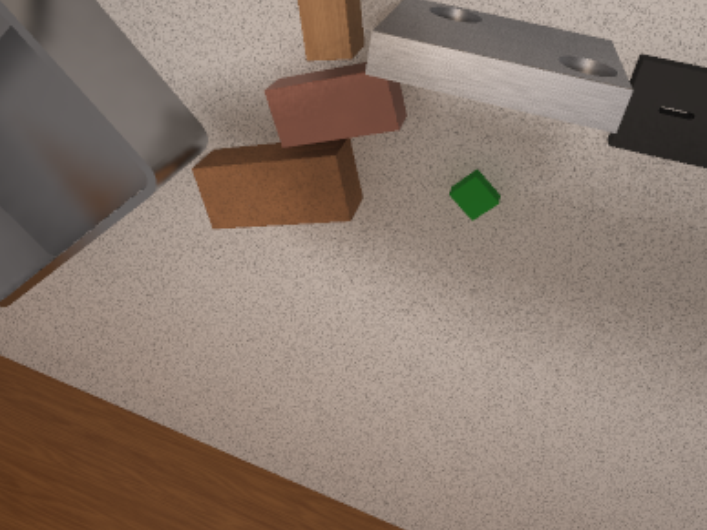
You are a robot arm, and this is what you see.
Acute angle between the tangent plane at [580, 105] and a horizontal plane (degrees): 0 deg
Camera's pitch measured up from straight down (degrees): 37 deg
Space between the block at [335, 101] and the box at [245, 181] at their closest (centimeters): 0.6 centimetres
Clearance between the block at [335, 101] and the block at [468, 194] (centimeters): 6.6 centimetres
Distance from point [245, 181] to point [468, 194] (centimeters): 17.3 centimetres
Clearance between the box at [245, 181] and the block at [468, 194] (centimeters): 7.4 centimetres
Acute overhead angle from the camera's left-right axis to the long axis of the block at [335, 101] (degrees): 15 deg
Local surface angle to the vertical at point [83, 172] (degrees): 90 deg
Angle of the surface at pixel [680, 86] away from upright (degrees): 90 deg
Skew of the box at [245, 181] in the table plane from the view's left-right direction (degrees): 12 deg
